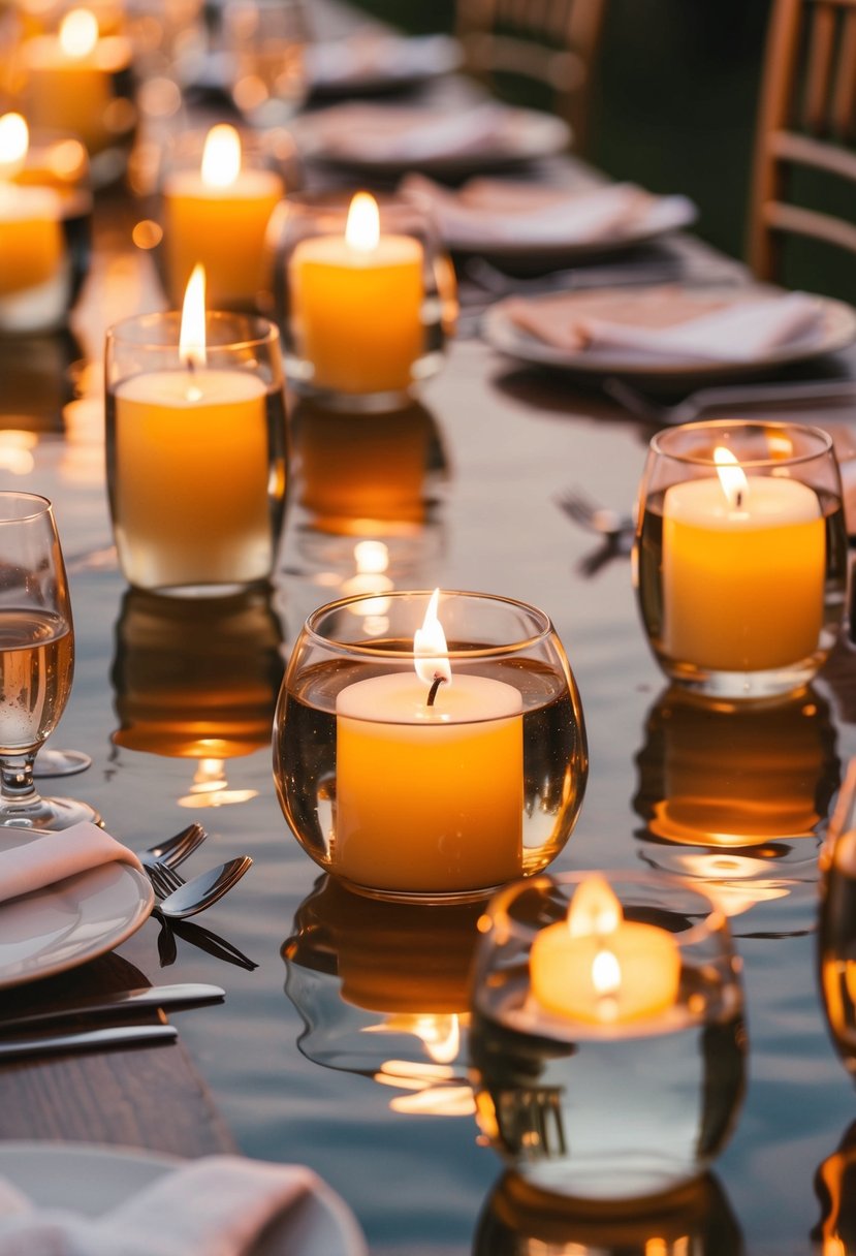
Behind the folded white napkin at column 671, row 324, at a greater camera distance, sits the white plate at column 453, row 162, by 0.59 m.
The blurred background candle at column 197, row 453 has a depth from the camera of 1.49 m.
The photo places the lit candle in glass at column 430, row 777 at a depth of 1.14 m.
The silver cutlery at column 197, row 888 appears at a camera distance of 1.17 m.
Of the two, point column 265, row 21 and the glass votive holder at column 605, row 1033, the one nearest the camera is the glass votive holder at column 605, row 1033.
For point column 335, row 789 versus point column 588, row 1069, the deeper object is point column 335, row 789.
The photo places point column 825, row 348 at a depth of 1.83 m.
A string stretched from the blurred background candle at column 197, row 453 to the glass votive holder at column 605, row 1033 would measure 0.61 m.
